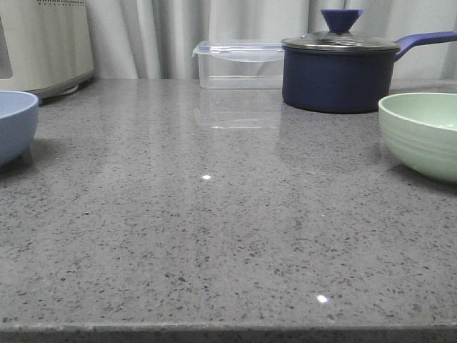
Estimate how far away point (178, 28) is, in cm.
73.6
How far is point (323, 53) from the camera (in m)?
0.468
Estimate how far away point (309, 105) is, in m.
0.503
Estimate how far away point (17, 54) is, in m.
0.487
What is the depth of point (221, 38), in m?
0.732
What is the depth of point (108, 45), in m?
0.720
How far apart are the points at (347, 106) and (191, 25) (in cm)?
41.7
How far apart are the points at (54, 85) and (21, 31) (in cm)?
8.5
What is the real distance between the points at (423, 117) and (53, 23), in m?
0.527
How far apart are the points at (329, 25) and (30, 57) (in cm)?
43.1
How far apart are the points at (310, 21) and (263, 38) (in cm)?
10.8
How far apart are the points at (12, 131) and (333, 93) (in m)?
0.383
